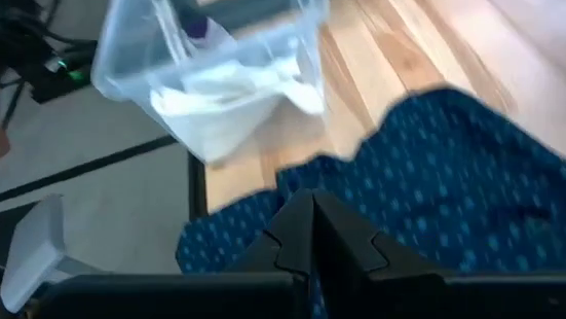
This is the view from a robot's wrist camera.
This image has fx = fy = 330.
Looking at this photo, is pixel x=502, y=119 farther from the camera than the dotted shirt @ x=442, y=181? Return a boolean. true
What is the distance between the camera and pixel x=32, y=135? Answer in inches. I'd say 75.5 in.
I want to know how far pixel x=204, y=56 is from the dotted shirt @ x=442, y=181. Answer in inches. About 7.0 in.
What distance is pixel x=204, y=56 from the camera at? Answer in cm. The depth is 23.0 cm.
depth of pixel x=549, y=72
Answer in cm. Depth: 31.6 cm.
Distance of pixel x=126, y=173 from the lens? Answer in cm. I'd estimate 153.6 cm.
